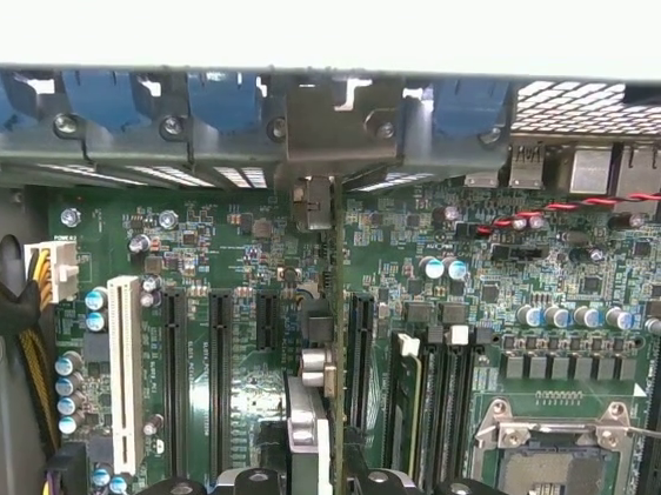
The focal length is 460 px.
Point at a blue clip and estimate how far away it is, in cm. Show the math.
Location: (220, 101)
Edge pixels: (191, 102), (262, 102)
Size in the image = 262 - 191 = 71 px
True size ≈ 1.2 cm
Depth = focal length * true size / size in the image = 460 * 1.2 / 71 = 7.8 cm
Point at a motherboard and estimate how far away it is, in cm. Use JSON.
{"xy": [239, 252], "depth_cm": 20.1}
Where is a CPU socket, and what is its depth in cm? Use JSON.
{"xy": [549, 465], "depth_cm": 21.7}
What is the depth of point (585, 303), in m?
0.207
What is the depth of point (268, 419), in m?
0.212
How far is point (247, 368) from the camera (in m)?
0.209
